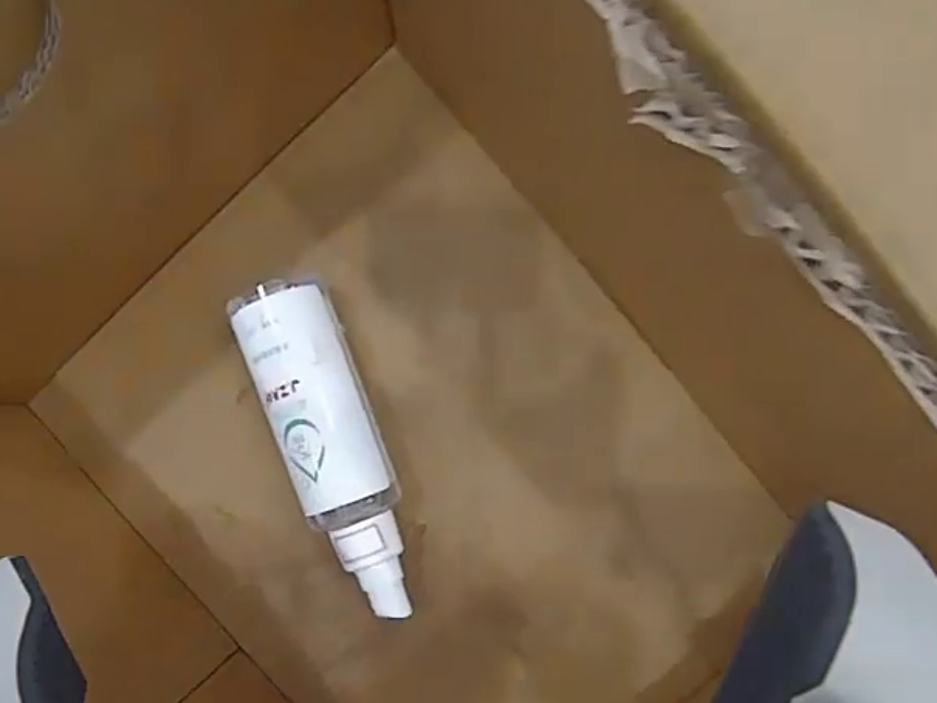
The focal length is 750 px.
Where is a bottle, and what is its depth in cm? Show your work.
Location: (319, 425)
Endpoints: (270, 284), (400, 619)
Apparent span = √((400 - 270)² + (619 - 284)²) = 359 px
Real span ≈ 13.6 cm
Depth = focal length × real span / apparent span = 750 × 13.6 / 359 = 28.4 cm
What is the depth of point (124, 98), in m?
0.210
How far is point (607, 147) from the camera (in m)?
0.201
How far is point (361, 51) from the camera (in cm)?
28.2
